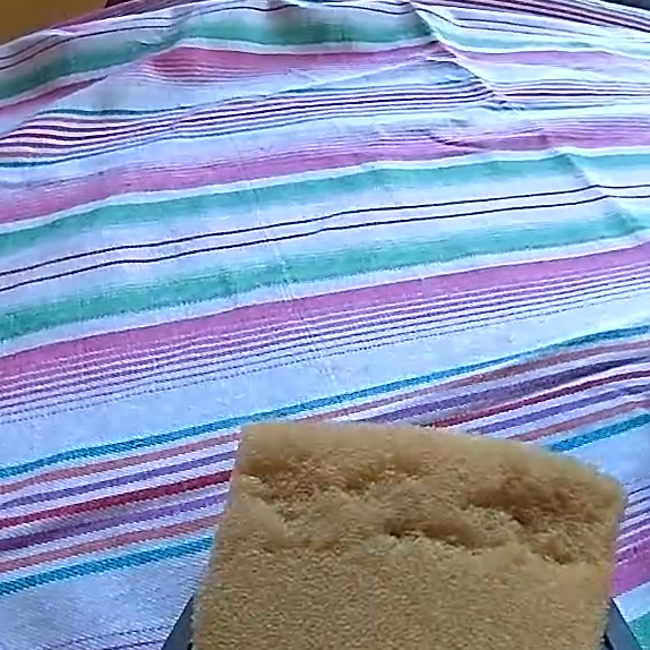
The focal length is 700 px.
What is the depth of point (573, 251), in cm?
22.6
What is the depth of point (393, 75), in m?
0.307
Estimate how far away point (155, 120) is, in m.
0.259
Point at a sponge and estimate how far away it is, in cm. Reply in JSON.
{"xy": [403, 596], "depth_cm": 10.3}
